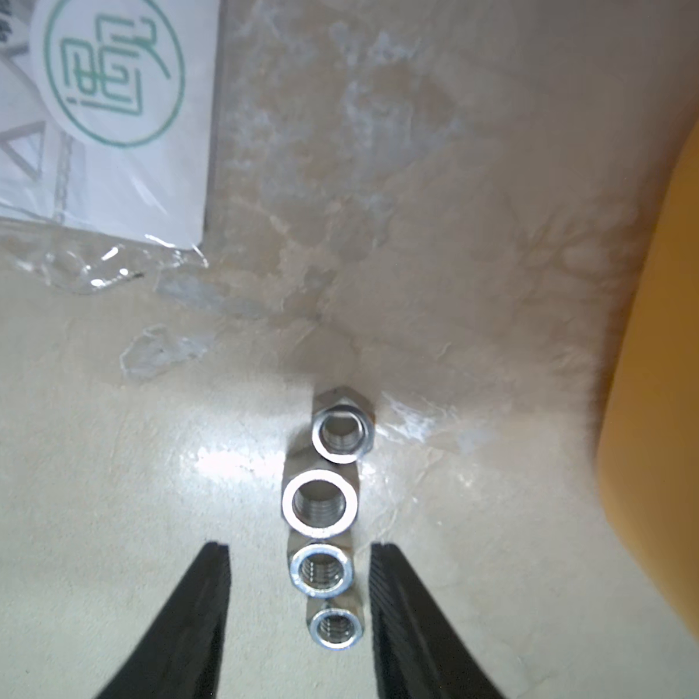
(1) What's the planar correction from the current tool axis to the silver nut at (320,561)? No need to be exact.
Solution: 1 cm right, 4 cm down.
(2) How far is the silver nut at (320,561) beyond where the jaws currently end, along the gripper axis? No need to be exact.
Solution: 3 cm.
